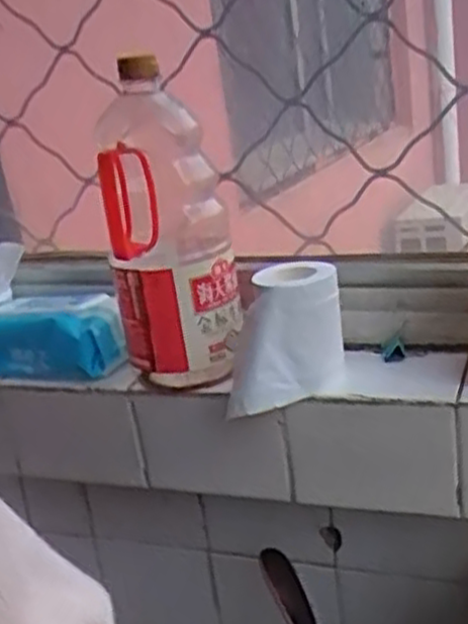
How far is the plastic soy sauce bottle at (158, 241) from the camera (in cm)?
70.5
